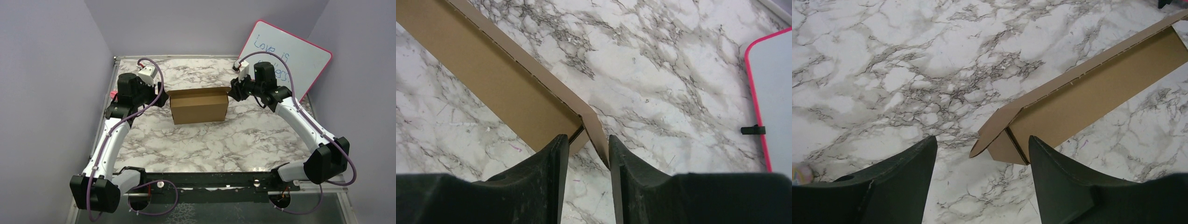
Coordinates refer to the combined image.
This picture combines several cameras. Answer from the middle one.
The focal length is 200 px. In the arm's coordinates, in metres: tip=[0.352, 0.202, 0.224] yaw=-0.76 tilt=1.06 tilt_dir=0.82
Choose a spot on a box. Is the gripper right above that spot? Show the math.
Box: pixel (503, 79)
Where the gripper would land: (594, 145)
Error right in the picture ≈ -0.078 m
Error up in the picture ≈ 0.056 m
Picture right, in the arm's axes = (cos(yaw), sin(yaw)) = (cos(-0.76), sin(-0.76)) = (0.725, -0.689)
Picture up, in the arm's axes = (-sin(yaw), cos(yaw)) = (0.689, 0.725)
Move = error right × picture right + error up × picture up = -0.078 × (0.725, -0.689) + 0.056 × (0.689, 0.725) = (-0.018, 0.094) m
Target = tip + move = (0.352, 0.202) + (-0.018, 0.094) = (0.334, 0.296) m
Length of the move = √((-0.018)² + 0.094²) = 0.096 m
Lined up (within 0.02 m)? 0.096 ≥ 0.02, so no
